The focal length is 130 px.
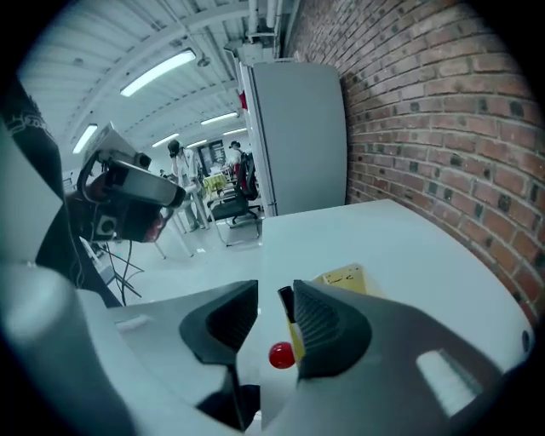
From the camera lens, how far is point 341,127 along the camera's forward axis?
1.962ft

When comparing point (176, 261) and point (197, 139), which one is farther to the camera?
point (197, 139)

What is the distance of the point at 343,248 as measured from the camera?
30.1 cm

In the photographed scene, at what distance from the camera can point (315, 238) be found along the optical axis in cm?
35.3

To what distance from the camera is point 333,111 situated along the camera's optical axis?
55.8 cm

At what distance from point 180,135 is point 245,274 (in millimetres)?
4571

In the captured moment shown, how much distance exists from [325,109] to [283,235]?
71.3 centimetres

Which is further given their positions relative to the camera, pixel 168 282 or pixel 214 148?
pixel 214 148

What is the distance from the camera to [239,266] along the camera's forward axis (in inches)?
52.05

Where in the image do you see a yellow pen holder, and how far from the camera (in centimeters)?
(345, 278), 13.8 centimeters

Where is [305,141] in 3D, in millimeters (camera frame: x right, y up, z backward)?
(179, 412, -632)

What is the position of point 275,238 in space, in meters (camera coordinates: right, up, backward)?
(0.009, -0.063, -0.386)

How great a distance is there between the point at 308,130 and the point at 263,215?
1.75m

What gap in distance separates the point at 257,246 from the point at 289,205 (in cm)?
93.3

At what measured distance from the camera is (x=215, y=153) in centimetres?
361.5

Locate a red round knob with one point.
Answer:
(280, 355)

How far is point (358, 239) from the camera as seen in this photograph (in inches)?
12.32

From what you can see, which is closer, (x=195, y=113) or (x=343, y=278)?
(x=343, y=278)

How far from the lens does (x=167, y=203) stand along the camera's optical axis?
3.86 inches
